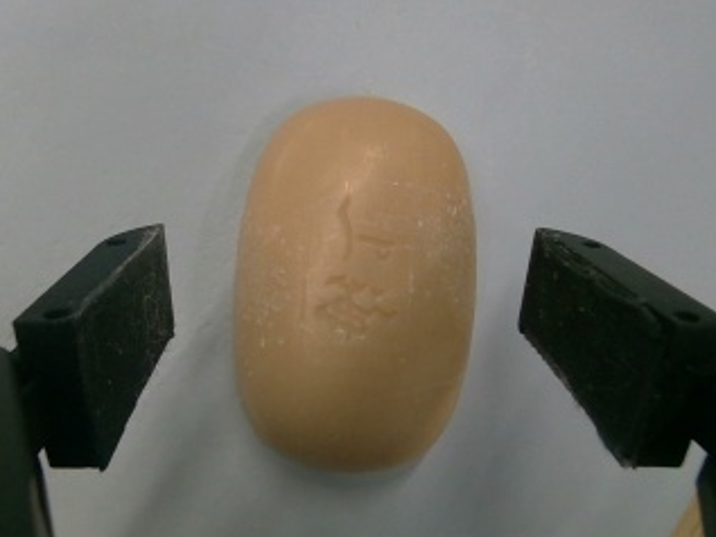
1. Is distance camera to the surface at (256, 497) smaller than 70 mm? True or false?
False.
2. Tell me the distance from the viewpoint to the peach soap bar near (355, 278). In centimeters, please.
Around 11.2 cm.
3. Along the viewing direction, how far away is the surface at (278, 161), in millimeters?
About 120 mm from the camera.
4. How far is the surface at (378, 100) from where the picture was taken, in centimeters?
Its depth is about 12.8 cm.
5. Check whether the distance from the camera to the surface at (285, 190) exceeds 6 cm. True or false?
True.
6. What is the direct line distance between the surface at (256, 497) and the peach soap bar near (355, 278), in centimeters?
Straight line: 6.7 cm.
